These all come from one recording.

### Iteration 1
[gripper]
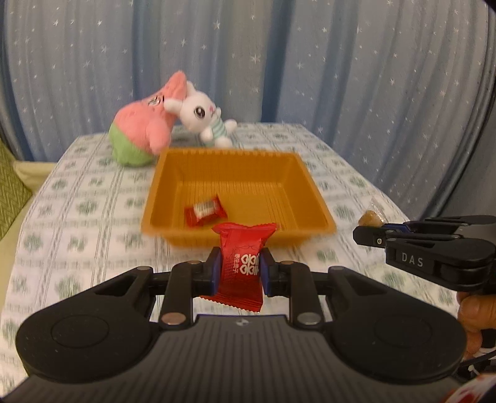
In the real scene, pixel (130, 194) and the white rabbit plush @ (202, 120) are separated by 228 mm, point to point.
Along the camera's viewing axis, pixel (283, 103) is 799 mm out.
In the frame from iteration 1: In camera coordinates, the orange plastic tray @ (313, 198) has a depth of 368 mm.

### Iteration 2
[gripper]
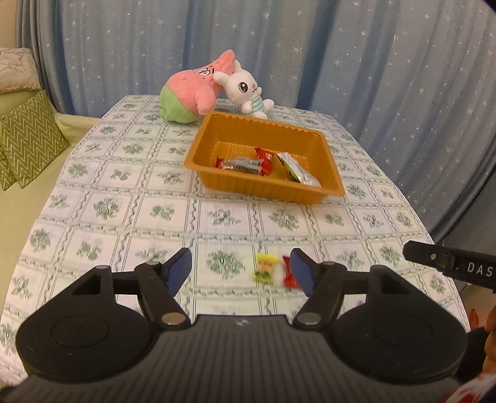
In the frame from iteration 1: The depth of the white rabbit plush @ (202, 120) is 499 mm.
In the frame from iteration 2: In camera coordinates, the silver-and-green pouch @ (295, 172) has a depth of 428 mm.
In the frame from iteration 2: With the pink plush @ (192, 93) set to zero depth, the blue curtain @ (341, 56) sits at 187 mm.
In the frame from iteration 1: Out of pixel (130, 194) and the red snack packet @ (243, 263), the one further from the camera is pixel (130, 194).
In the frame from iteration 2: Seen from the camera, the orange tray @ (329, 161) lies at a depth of 428 mm.
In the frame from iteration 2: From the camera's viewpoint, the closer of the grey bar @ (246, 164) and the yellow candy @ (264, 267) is the yellow candy.
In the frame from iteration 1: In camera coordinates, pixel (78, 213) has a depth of 354 mm.
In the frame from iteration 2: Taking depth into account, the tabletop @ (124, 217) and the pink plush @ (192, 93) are 336 mm apart.
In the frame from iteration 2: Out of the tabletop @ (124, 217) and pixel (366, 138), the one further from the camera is pixel (366, 138).
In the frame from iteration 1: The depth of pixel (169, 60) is 659 mm.
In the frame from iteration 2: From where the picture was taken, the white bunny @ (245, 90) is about 557 mm away.
